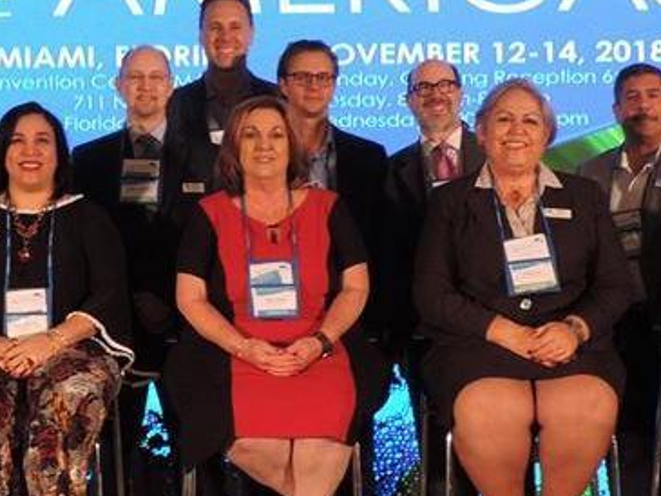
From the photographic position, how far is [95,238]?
4.64 meters

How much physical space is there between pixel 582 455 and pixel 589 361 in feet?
0.75

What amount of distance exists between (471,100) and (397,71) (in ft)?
0.89

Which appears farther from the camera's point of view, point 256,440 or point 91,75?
point 91,75

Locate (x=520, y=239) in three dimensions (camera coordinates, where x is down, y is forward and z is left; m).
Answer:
(-0.02, 4.62, -0.47)

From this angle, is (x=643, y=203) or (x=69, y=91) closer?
(x=643, y=203)

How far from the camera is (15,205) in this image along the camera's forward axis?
465cm

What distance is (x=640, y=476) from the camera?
528 centimetres

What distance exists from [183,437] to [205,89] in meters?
1.10

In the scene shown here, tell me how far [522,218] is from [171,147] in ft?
3.45

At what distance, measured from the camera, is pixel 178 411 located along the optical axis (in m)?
4.61

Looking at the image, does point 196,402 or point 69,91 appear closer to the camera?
point 196,402

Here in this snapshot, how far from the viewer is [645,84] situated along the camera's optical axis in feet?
17.3

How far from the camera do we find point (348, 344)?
4646mm

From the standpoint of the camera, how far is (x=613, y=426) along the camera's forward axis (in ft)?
15.0

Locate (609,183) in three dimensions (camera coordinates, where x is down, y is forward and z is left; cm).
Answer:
(-18, 537, -79)

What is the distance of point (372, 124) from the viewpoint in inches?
250

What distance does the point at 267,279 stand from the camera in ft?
15.0

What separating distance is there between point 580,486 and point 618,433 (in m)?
0.72

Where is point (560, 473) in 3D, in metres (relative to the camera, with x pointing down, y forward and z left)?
(0.55, 4.58, -0.56)

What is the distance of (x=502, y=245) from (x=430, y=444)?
0.74 metres
